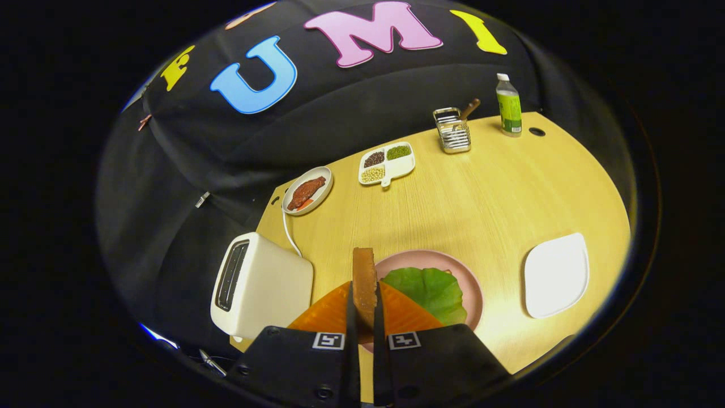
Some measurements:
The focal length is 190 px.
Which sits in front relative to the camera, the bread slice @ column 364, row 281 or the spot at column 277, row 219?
The bread slice @ column 364, row 281.
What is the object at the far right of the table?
It is an empty white tray or plate with rounded corners.
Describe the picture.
A gripper holds a piece of bread over a wooden table set with a toaster, plates of food, a divided dish and a bottle, with colorful letters on a black cloth behind.
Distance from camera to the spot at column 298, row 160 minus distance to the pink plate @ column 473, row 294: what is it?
Around 0.469 meters, I think.
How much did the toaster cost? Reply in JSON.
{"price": null, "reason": "The photo doesn't show what it cost."}
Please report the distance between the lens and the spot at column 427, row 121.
Around 0.531 meters.
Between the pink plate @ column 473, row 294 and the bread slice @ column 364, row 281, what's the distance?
About 0.180 meters, straight-line.
